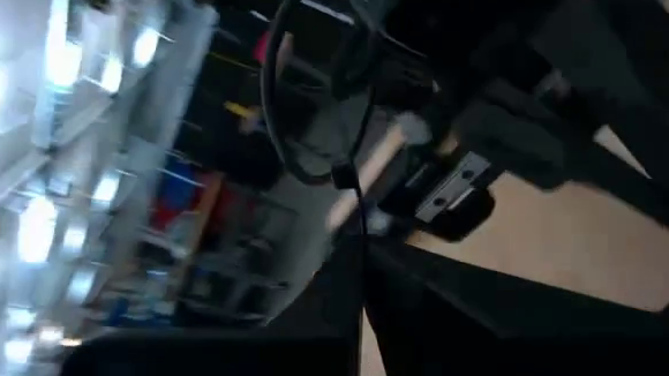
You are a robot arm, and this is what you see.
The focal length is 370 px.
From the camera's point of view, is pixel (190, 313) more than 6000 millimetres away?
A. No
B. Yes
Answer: A. No
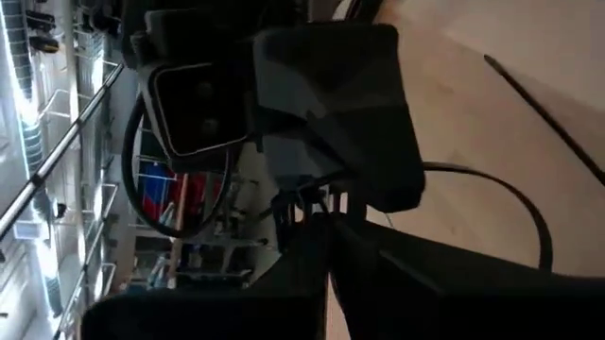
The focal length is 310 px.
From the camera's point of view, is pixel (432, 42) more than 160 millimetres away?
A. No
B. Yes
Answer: B. Yes
